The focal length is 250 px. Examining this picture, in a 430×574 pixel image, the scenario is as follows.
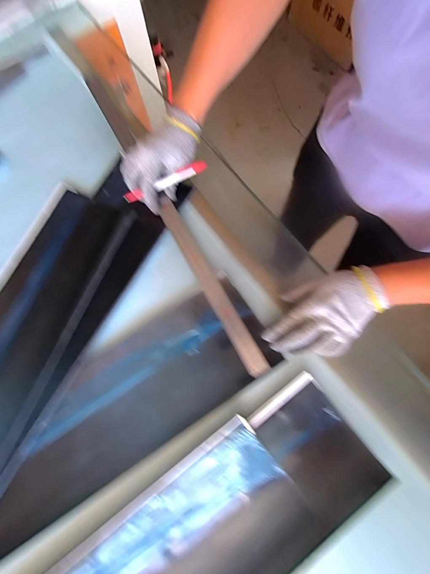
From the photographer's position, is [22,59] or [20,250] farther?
[22,59]

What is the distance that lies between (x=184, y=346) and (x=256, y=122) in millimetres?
1783

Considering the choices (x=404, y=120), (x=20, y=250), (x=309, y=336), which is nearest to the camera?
(x=404, y=120)

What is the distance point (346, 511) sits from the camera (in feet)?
0.972

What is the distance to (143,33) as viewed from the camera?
0.726 m

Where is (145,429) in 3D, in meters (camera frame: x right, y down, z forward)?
(-0.097, 0.197, 0.342)

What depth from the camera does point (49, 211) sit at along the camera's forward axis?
1.433 feet

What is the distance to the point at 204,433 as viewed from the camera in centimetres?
33.3

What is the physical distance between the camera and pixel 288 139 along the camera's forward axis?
1751 millimetres

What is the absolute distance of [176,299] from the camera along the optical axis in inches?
15.24

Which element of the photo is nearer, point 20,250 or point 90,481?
point 90,481

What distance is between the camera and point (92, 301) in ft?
1.226

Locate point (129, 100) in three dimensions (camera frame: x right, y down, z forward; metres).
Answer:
(-0.285, -0.622, 0.825)

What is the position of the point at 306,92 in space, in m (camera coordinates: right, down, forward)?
(0.600, -1.278, 1.624)

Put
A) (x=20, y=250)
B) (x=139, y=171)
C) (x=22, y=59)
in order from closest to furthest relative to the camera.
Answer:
1. (x=139, y=171)
2. (x=20, y=250)
3. (x=22, y=59)

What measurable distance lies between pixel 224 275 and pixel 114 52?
86.5 centimetres

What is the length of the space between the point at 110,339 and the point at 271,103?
1866mm

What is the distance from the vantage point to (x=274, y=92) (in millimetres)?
1587

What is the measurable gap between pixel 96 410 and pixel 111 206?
1.033ft

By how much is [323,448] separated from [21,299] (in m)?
0.487

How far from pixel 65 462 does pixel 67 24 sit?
0.929m

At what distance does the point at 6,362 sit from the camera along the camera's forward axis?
362 millimetres

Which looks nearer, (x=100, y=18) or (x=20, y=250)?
(x=20, y=250)
